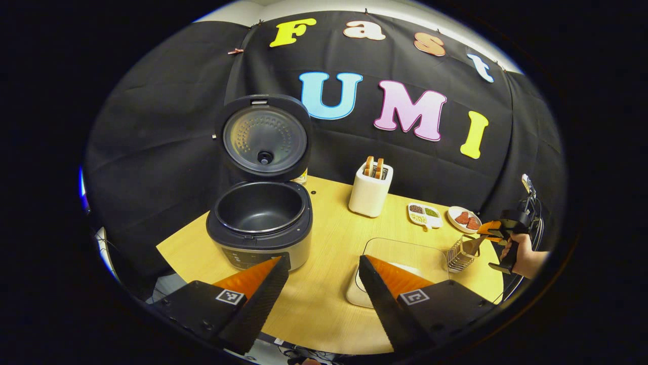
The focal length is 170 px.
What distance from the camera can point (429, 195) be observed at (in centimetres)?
75.5

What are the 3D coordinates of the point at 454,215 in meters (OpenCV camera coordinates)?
(0.630, 0.158, 0.586)

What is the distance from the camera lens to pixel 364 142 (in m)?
0.756

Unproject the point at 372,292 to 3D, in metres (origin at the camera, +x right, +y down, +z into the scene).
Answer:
(0.037, 0.093, 0.096)

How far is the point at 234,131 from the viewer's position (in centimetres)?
32.0

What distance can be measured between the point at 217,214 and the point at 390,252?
397 mm

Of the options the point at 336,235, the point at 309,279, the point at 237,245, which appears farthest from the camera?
the point at 336,235

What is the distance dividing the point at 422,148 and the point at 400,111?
0.232 m

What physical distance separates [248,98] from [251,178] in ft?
0.818

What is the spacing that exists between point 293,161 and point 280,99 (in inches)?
7.45

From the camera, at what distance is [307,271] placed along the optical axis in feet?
1.154

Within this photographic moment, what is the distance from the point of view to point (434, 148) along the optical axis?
650 mm

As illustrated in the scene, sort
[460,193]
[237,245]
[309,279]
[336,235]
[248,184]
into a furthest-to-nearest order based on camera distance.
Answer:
[460,193], [336,235], [248,184], [309,279], [237,245]

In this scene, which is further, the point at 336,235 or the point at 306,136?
the point at 336,235

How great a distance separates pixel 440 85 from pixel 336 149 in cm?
69.9

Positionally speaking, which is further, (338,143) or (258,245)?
(338,143)

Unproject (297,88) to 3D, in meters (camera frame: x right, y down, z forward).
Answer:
(-0.147, -0.601, 0.723)

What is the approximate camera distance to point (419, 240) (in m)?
0.476

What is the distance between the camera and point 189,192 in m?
0.728

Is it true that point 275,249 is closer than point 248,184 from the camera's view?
Yes

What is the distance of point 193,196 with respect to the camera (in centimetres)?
75.7

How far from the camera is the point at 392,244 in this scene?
0.324 m

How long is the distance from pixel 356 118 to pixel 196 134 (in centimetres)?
90.8
